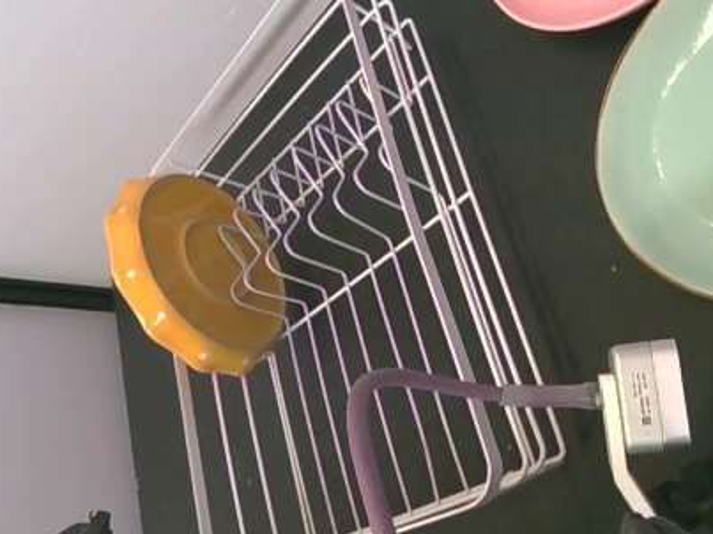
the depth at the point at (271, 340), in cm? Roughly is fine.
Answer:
62
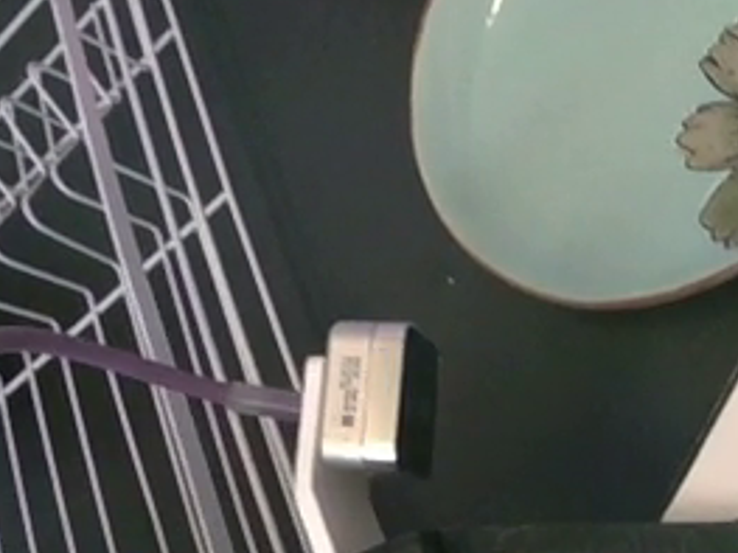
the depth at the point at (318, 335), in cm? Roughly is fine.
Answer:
51
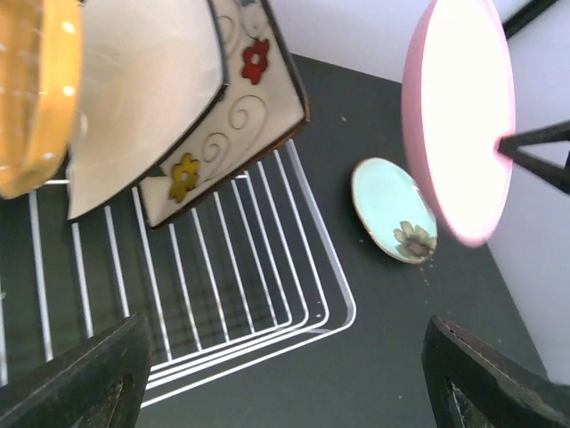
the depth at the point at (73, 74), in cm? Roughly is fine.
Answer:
23
